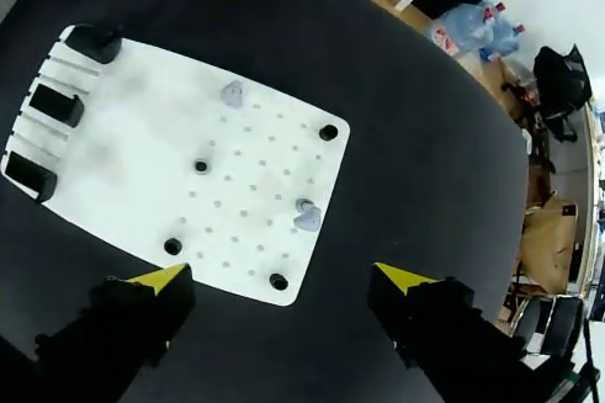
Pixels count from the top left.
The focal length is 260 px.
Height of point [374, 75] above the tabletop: 0.0 centimeters
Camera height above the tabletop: 19.6 centimeters
